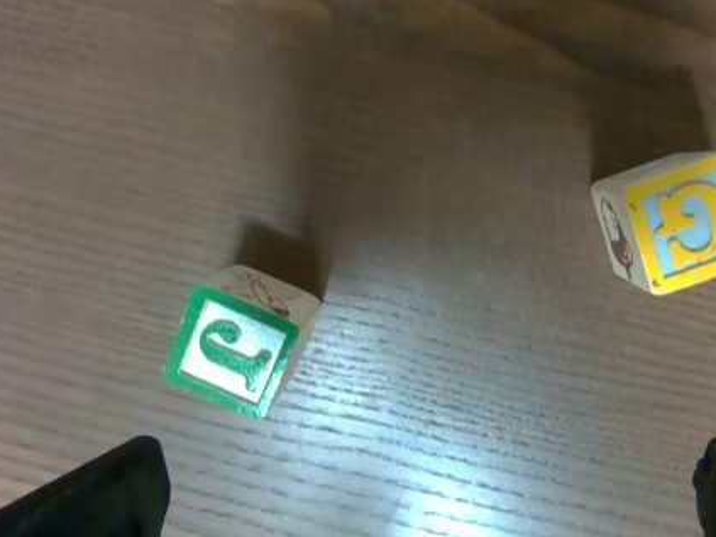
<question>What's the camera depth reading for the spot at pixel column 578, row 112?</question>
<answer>15.7 centimeters.</answer>
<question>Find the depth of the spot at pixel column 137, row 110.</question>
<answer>17.4 centimeters.</answer>
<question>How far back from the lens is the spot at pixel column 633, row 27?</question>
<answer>15.1 centimeters.</answer>
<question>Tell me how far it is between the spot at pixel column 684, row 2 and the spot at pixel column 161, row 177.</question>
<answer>16.3 centimeters.</answer>
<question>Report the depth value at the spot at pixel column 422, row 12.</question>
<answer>15.8 centimeters.</answer>
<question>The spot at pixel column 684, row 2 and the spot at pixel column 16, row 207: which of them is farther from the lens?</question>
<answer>The spot at pixel column 16, row 207.</answer>
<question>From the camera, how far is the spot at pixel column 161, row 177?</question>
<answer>17.7 centimeters.</answer>
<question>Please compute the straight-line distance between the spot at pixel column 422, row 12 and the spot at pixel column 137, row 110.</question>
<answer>9.0 centimeters.</answer>
